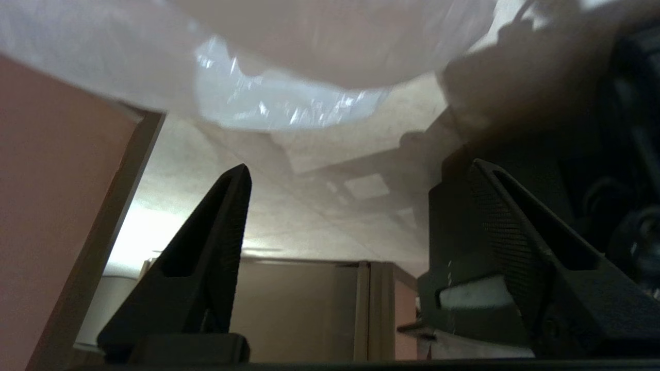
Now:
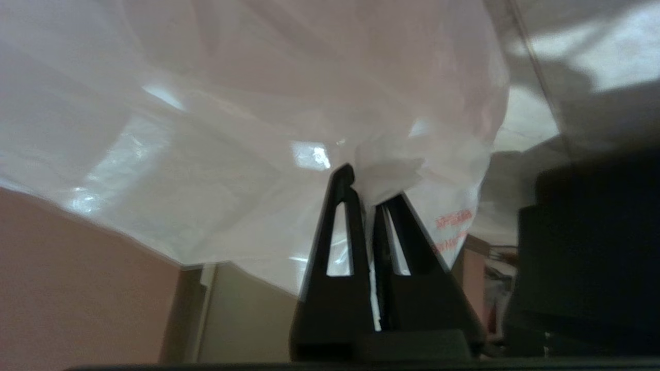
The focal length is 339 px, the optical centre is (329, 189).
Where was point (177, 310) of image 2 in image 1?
[85, 268]
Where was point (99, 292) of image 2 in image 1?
out of view
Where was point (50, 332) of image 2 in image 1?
out of view
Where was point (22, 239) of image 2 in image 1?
out of view
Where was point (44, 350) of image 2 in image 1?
out of view
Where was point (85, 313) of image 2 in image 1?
out of view
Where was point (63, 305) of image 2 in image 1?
out of view
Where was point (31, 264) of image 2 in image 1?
out of view
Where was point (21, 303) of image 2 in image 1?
out of view
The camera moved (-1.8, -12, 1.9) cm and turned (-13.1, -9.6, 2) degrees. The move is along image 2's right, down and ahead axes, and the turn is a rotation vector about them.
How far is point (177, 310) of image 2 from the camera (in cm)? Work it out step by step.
In image 1: (85, 268)
Lens distortion: small
Without the rotation = (85, 268) rotated by (13.1, 9.6, -2) degrees = (169, 192)
Disparity in y = 192 - 310 = -118 px
Pixels from centre = 192 - 189 = 3 px
Depth = (focal length * move down - pixels from centre * move ahead) / disparity = (339 * (-12) - 3 * 1.9) / (-118) = (-4068 - 5.7) / (-118) = -4073.7 / (-118) = 34.5 cm
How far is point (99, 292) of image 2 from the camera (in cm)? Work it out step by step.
In image 1: out of view, so can't triangulate
Depth by eye ~ 29.8 cm
